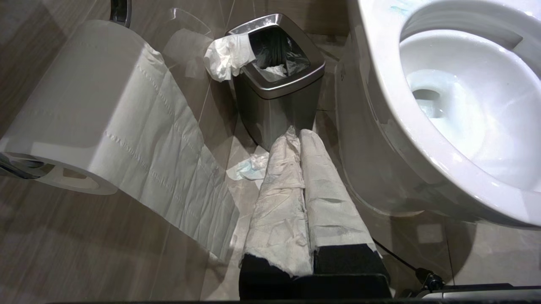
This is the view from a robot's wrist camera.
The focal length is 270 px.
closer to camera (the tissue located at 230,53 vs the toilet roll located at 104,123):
toilet roll
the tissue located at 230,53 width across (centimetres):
10.8
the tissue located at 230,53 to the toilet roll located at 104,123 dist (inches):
19.6
